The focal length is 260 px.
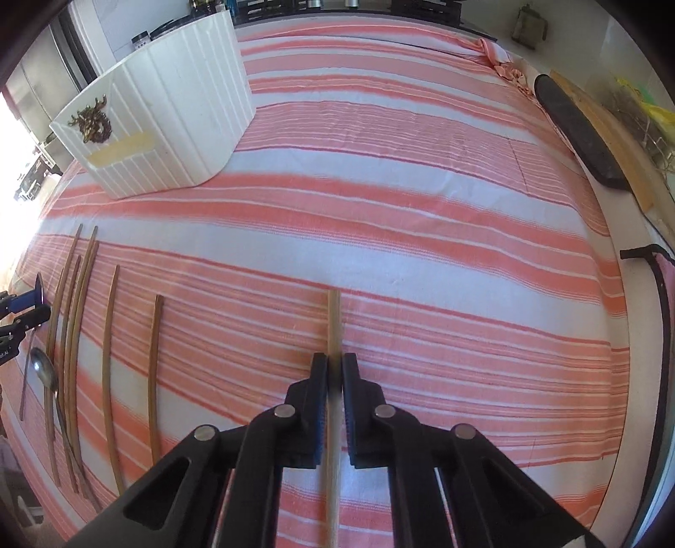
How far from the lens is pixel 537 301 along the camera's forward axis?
0.124m

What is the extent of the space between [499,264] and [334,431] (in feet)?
0.435

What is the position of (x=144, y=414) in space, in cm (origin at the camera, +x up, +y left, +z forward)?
(-7.5, 11.6, 11.4)

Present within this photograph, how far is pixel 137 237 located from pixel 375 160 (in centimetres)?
19.4

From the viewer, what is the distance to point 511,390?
0.358ft

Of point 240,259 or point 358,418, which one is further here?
point 240,259

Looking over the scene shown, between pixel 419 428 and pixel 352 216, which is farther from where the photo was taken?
pixel 352 216

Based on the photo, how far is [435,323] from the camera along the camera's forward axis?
0.126m

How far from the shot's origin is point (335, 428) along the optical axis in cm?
11.3

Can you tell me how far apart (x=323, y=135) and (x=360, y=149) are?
3.5cm

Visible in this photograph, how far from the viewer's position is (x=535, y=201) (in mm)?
147

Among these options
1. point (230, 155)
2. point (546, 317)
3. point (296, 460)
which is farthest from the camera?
point (230, 155)

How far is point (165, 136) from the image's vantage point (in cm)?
12.4

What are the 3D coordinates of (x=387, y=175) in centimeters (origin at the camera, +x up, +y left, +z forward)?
(7.9, -3.7, 16.2)

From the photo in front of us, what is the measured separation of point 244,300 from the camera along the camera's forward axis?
0.137 meters

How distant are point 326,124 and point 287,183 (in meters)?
0.076

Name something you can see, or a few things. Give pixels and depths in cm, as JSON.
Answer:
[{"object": "single bamboo chopstick", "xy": [333, 321], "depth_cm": 13.0}]

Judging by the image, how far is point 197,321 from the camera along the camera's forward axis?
5.29 inches
